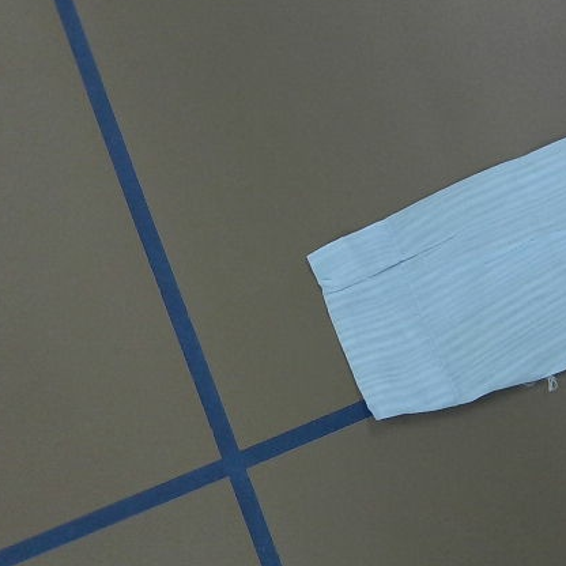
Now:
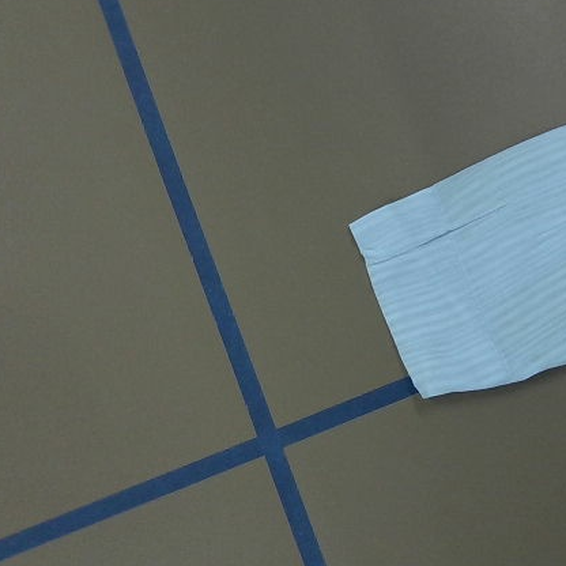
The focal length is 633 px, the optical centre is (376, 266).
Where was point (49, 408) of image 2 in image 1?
[25, 434]
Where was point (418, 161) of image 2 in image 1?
[372, 195]
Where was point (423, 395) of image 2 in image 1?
[377, 417]
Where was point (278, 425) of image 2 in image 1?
[241, 447]
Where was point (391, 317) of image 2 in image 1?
[346, 343]
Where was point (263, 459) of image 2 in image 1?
[227, 479]
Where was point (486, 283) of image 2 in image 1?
[436, 310]
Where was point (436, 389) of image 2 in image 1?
[388, 411]
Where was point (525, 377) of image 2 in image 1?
[472, 399]
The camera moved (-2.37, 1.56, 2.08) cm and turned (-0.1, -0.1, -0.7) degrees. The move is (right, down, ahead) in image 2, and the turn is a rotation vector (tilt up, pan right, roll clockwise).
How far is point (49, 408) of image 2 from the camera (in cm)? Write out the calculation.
Same point in image 1: (25, 434)
Lens distortion: small
With the camera's turn undone = (25, 434) rotated by (0.1, 0.1, 0.7) degrees = (25, 428)
Shift in x = 25 - 49 = -24 px
Pixels from centre = 25 - 376 = -351 px
Depth = (focal length * move right - pixels from centre * move ahead) / shift = (633 * (-2.37) - (-351) * 2.08) / (-24) = (-1500.21 - (-730.08)) / (-24) = -770.13 / (-24) = 32.1 cm
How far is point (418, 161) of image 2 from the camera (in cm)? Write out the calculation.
Same point in image 1: (372, 195)
Lens distortion: small
With the camera's turn undone = (372, 195) rotated by (0.1, 0.1, 0.7) degrees = (374, 194)
Shift in x = 374 - 418 = -44 px
Pixels from centre = 374 - 376 = -2 px
Depth = (focal length * move right - pixels from centre * move ahead) / shift = (633 * (-2.37) - (-2) * 2.08) / (-44) = (-1500.21 - (-4.16)) / (-44) = -1496.05 / (-44) = 34.0 cm
